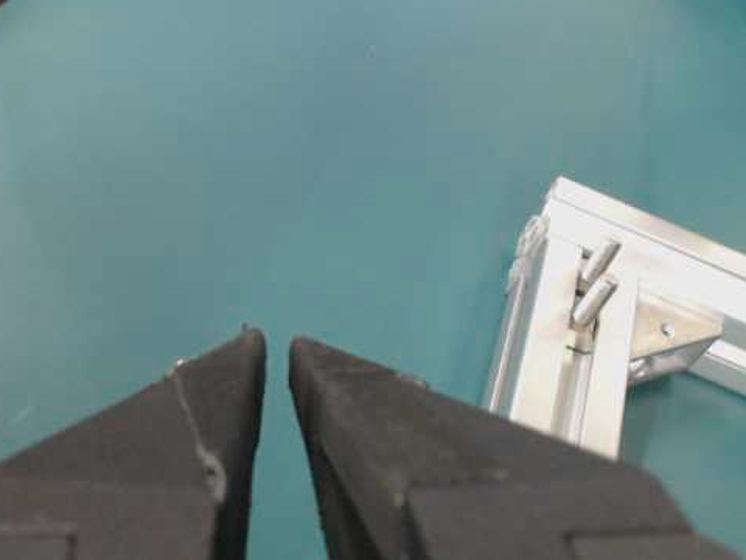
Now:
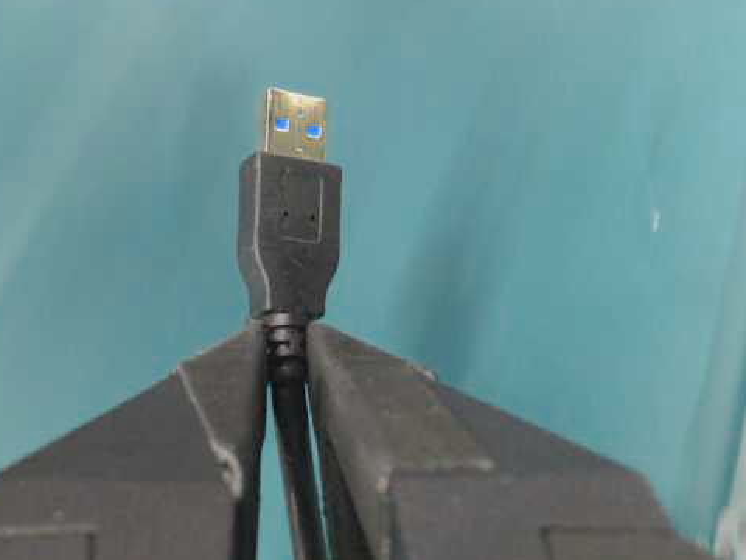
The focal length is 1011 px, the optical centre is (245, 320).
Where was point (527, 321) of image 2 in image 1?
out of view
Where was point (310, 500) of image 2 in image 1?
moved
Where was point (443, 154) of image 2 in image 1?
out of view
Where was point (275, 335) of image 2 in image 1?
moved
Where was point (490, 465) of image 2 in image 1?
on the gripper
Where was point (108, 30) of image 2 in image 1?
out of view
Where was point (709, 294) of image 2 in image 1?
out of view
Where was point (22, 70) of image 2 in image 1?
out of view
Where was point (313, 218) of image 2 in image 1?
out of view
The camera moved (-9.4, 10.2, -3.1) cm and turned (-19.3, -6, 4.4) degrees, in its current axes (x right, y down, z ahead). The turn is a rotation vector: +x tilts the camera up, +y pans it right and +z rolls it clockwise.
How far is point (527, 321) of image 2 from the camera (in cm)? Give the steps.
In image 1: out of view, so can't triangulate
Estimated depth ≈ 22.3 cm
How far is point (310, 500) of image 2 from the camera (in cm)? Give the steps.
In image 1: it moved, so can't triangulate
Estimated depth ≈ 15.2 cm
